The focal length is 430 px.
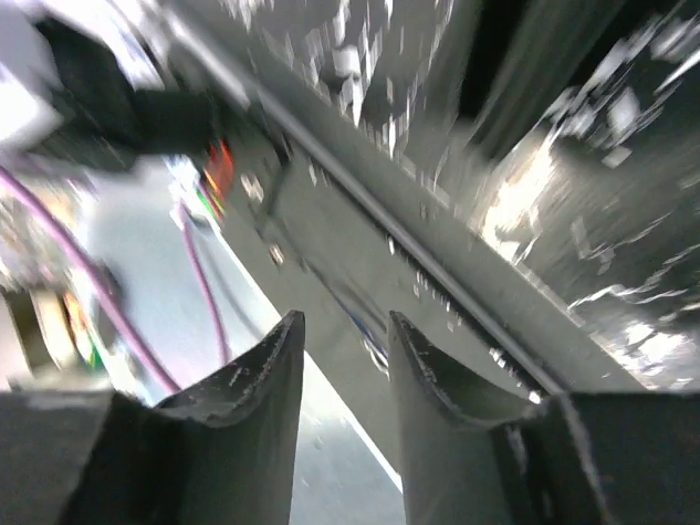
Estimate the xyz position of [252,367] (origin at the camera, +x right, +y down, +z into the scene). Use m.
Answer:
(-0.021, 0.023, 0.094)

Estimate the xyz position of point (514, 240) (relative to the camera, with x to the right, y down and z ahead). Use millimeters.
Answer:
(80, -11, 211)

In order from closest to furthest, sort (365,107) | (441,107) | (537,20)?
(537,20) < (441,107) < (365,107)

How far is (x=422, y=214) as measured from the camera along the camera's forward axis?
245 millimetres

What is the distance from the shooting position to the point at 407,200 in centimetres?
25.1

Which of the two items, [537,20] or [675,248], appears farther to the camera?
[537,20]

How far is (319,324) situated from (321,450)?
10.6 cm

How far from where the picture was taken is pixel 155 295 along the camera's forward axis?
530mm

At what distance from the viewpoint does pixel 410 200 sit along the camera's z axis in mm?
250

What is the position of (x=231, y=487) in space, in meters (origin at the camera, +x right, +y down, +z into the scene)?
(-0.017, 0.032, 0.060)

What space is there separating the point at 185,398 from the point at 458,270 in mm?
185

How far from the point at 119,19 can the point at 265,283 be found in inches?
14.02

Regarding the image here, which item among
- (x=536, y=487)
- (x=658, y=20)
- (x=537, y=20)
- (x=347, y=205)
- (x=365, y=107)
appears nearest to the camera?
(x=536, y=487)

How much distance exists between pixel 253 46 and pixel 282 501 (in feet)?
1.047

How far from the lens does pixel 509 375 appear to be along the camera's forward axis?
0.728 ft

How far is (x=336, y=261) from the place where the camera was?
29.6cm

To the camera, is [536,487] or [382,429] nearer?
[536,487]

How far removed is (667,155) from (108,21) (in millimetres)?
565

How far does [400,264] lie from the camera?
0.852ft

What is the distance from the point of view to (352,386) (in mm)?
303

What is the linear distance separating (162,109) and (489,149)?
9.28 inches

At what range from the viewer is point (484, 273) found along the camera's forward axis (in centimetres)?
22.6

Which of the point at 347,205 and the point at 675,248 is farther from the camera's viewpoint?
the point at 347,205
